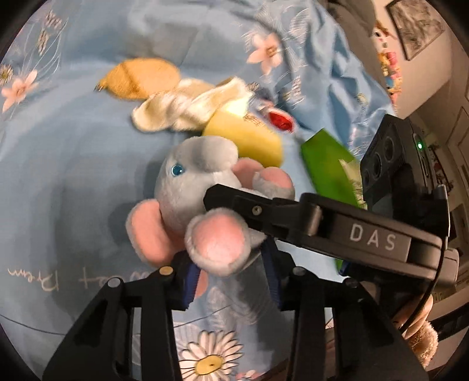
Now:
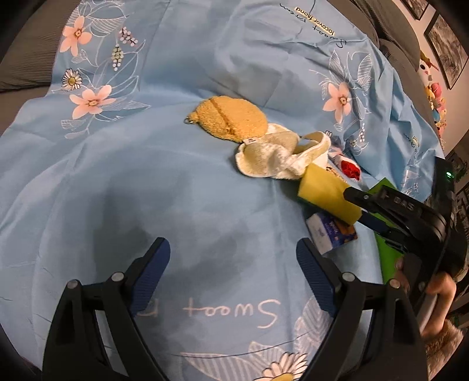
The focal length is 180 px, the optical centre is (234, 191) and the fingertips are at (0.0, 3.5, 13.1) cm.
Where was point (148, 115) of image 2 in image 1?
[62, 90]
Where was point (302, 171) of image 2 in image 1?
[205, 117]
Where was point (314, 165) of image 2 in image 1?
[225, 111]
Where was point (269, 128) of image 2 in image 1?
[182, 83]
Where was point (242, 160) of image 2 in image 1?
[142, 115]
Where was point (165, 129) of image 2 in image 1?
[73, 99]
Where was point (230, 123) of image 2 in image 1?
[134, 81]
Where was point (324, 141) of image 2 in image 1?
[231, 84]
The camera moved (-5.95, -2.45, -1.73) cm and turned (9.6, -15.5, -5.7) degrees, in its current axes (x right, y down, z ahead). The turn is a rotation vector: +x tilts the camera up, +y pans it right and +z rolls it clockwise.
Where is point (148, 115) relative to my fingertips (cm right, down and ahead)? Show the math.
Same point in image 1: (62, 90)
Lens distortion: too large to triangulate
Depth by eye ≈ 23.2 cm
Right of the camera ≈ -13.0 cm
Down from the camera ≈ -11.5 cm
Offset = (right, down, depth) − fingertips = (-13.0, -11.5, 23.2) − (0.0, 3.5, 13.1) = (-13.0, -15.0, 10.1) cm
Between the fingers? no
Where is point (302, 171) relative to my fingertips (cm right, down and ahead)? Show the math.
Same point in image 1: (205, 117)
Lens distortion: too large to triangulate
Depth by eye ≈ 21.7 cm
Right of the camera ≈ 8.6 cm
Down from the camera ≈ -2.6 cm
Offset = (right, down, depth) − fingertips = (8.6, -2.6, 21.7) − (0.0, 3.5, 13.1) = (8.6, -6.1, 8.6) cm
Between the fingers? no
